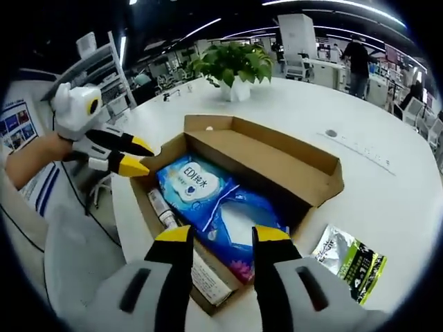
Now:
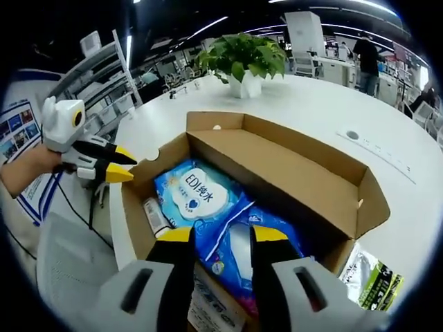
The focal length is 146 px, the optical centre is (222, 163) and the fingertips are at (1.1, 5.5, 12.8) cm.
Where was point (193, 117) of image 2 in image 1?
[189, 119]
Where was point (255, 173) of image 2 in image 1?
[242, 163]
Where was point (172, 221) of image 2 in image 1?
[174, 205]
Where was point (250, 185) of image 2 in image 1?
[236, 172]
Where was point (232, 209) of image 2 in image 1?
[222, 191]
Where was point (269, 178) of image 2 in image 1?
[253, 167]
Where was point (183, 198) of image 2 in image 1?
[182, 186]
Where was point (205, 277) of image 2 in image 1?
[202, 247]
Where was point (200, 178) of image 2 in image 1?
[196, 169]
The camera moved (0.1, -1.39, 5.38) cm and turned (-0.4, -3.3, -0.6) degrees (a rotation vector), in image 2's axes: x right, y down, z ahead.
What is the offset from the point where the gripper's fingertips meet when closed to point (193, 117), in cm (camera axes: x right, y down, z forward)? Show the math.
Match in image 1: (189, 119)
Lens distortion: small
Corrected for the turn = (189, 119) rotated by (0.4, 3.3, 0.6) degrees = (198, 118)
Disparity in x = 198 - 193 = 5 px, too small to triangulate
Estimated depth ≈ 26.8 cm
Right of the camera ≈ -5.5 cm
Down from the camera ≈ -8.9 cm
From the fingertips = (right, down, depth) - fingertips = (-5.5, -8.9, 26.8) - (1.1, 5.5, 12.8) = (-6.6, -14.4, 14.0) cm
Is that point where the fingertips would close? no
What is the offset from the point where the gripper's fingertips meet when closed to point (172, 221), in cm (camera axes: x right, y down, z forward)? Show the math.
Match in image 1: (174, 205)
Lens distortion: too large to triangulate
Estimated depth ≈ 19.5 cm
Right of the camera ≈ -7.3 cm
Down from the camera ≈ 8.6 cm
From the fingertips = (right, down, depth) - fingertips = (-7.3, 8.6, 19.5) - (1.1, 5.5, 12.8) = (-8.4, 3.1, 6.7) cm
Is that point where the fingertips would close? no
